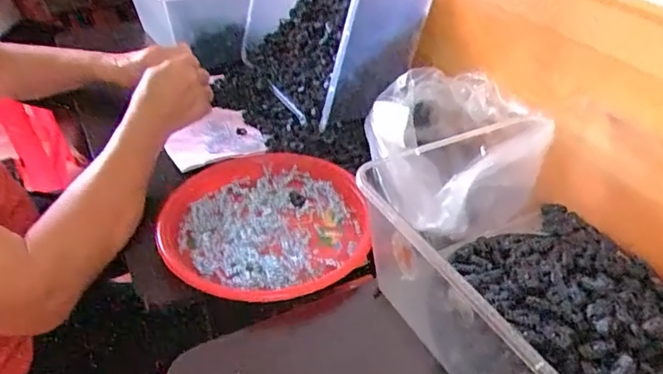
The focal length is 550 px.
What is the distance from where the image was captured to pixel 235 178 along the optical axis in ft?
2.28

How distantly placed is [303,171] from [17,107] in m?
1.28

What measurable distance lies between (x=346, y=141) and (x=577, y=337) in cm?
37.1

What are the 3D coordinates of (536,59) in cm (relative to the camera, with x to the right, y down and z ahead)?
(29.6, -18.3, 78.6)

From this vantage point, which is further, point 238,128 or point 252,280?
point 238,128

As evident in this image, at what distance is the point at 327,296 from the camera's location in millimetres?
547

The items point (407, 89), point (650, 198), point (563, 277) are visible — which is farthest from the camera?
point (407, 89)

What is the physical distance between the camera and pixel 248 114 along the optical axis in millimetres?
833

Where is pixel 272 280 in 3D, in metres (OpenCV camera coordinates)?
(-0.060, 0.096, 0.556)

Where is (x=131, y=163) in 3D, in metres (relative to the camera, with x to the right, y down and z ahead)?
(-0.234, -0.028, 0.640)

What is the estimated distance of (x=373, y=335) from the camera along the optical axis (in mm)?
518

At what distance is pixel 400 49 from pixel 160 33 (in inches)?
17.80

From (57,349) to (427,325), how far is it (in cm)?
41.0

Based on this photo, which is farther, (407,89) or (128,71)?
(128,71)

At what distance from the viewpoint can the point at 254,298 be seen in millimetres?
525

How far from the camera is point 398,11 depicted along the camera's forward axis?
2.455 ft

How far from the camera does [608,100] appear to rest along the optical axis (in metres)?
0.57

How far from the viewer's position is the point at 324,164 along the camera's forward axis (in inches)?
27.11

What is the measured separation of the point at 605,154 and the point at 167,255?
48.8cm

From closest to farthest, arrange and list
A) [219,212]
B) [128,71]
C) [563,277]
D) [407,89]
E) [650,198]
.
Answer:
[563,277] < [650,198] < [219,212] < [407,89] < [128,71]

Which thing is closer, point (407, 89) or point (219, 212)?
point (219, 212)

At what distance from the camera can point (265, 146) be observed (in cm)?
76.2
